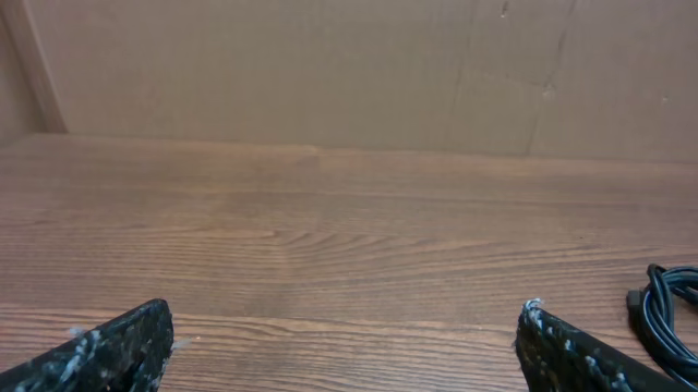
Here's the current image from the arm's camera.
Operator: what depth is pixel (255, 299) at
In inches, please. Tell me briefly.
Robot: Pixel (255, 299) lies at roughly 12.5 in from the camera.
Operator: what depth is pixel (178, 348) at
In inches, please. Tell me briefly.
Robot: Pixel (178, 348) lies at roughly 10.6 in from the camera.
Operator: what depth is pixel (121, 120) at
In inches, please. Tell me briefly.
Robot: Pixel (121, 120) lies at roughly 23.8 in from the camera.
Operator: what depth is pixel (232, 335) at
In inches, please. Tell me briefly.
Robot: Pixel (232, 335) lies at roughly 11.2 in from the camera.
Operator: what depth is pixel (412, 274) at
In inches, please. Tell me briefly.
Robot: Pixel (412, 274) lies at roughly 13.9 in from the camera.
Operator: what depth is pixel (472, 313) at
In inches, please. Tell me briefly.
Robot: Pixel (472, 313) lies at roughly 12.3 in from the camera.
